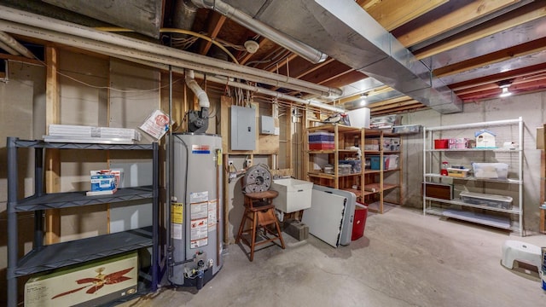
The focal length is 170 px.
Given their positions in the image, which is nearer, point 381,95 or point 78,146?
point 78,146

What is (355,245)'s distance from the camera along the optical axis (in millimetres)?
2527

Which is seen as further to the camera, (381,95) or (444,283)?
(381,95)

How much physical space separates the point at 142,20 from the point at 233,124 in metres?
1.31

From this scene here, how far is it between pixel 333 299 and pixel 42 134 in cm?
307

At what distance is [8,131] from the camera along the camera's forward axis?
4.78 feet

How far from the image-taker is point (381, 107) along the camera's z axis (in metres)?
4.02

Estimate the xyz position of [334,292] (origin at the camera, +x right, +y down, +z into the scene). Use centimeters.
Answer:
(60, 135, 167)

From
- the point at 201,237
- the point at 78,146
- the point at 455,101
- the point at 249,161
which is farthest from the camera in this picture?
the point at 455,101

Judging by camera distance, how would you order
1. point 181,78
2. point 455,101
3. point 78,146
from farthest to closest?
point 455,101 → point 181,78 → point 78,146

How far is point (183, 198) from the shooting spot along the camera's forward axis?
1.70 meters

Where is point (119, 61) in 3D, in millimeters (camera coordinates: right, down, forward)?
(-1594, -954, 1802)

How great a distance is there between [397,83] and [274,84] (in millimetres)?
1511

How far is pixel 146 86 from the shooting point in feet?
6.31

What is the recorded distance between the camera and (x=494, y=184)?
130 inches

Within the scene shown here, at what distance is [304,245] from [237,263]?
980 millimetres

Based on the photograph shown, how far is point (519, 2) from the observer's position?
1161 mm

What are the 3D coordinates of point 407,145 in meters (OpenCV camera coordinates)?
(3.40, -0.21, 4.39)

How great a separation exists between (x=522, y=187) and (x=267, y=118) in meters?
4.59

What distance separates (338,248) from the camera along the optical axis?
2441 mm

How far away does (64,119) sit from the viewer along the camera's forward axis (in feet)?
5.32

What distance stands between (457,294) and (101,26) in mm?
4060

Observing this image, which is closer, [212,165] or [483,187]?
[212,165]
